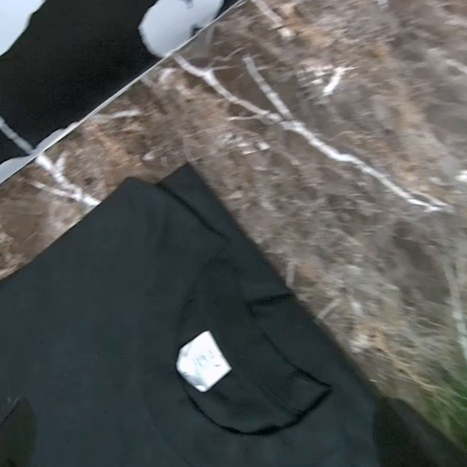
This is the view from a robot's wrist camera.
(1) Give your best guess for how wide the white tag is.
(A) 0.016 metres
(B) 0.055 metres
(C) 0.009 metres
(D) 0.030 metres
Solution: D
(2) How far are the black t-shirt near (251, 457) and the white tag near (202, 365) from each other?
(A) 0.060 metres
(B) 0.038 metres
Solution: A
